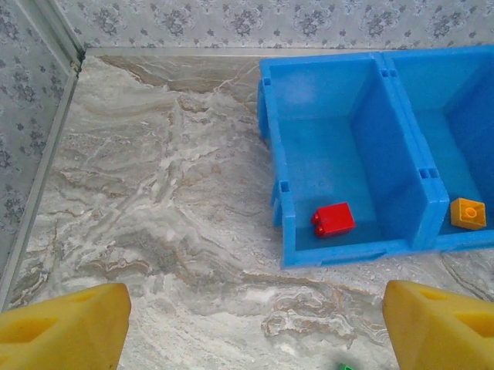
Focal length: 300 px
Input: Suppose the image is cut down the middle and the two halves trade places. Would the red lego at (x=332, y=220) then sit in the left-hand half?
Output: Yes.
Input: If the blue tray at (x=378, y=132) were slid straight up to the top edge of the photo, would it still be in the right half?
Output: Yes.
